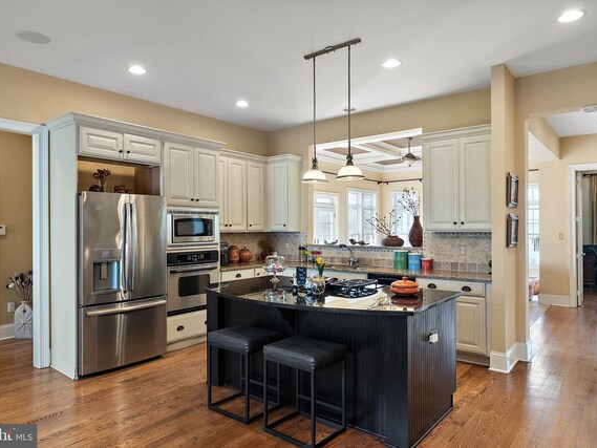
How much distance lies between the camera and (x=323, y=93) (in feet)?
15.4

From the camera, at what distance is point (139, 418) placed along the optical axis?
9.90 feet

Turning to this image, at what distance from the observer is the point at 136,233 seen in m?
4.14

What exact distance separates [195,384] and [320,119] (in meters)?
3.81

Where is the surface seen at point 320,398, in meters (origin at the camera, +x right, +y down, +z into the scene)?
(0.16, 1.25, 2.99)

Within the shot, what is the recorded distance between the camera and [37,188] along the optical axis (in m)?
4.11

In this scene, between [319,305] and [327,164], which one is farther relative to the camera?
[327,164]

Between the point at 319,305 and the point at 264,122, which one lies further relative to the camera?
the point at 264,122

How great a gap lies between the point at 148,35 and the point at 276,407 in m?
3.04

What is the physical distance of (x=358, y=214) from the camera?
32.7 ft

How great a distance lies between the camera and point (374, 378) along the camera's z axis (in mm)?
2742

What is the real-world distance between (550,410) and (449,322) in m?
1.01

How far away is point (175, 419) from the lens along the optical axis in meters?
3.00

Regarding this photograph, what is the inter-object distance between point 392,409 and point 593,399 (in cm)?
189

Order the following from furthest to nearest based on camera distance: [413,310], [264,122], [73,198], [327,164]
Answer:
[327,164] > [264,122] > [73,198] > [413,310]

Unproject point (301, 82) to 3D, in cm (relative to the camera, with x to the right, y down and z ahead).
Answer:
(3, -147, 432)

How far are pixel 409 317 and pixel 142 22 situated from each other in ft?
9.18

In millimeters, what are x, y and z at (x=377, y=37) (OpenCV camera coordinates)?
(625, -1483, 3304)

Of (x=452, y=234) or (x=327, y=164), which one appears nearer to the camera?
(x=452, y=234)

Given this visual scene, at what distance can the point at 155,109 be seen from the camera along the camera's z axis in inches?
198

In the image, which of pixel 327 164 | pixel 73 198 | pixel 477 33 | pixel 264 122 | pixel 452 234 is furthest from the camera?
pixel 327 164

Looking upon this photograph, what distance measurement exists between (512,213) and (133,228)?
3.77m

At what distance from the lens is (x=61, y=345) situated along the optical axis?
3981 millimetres
